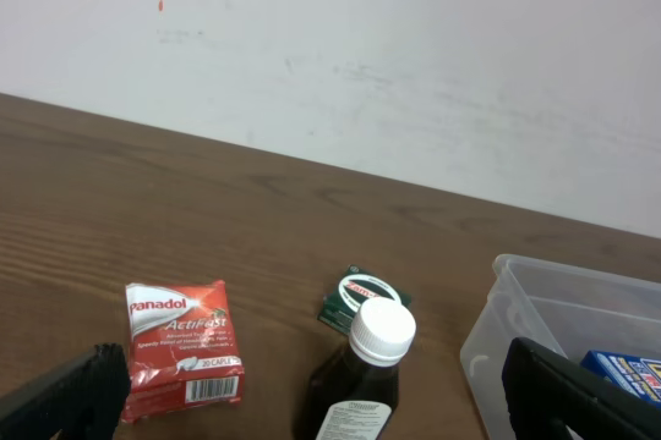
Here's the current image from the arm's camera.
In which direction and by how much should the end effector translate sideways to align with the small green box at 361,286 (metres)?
right: 0.048 metres

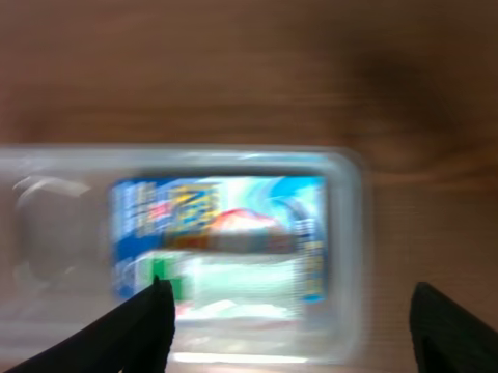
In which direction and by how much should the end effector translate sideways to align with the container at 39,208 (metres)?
left: 0.239 metres

